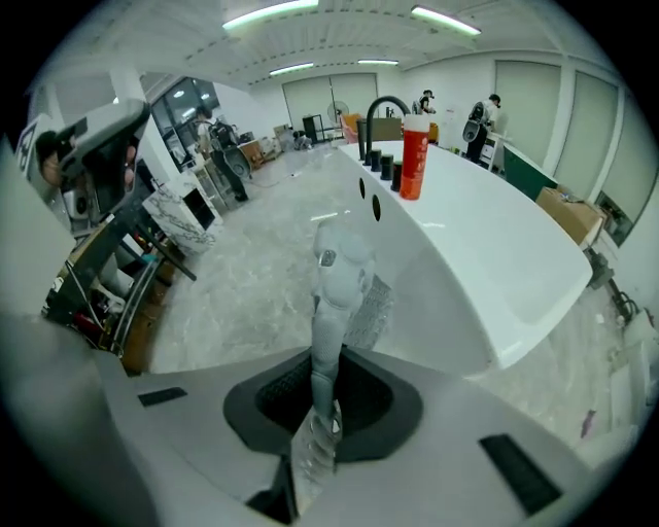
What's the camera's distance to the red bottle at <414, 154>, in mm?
286 mm
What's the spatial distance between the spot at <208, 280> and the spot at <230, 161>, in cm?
152.4 cm
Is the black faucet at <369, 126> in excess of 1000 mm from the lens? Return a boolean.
False
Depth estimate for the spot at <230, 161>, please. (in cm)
153.8 cm
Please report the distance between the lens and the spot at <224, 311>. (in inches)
36.9 in
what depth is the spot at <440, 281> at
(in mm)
277 mm
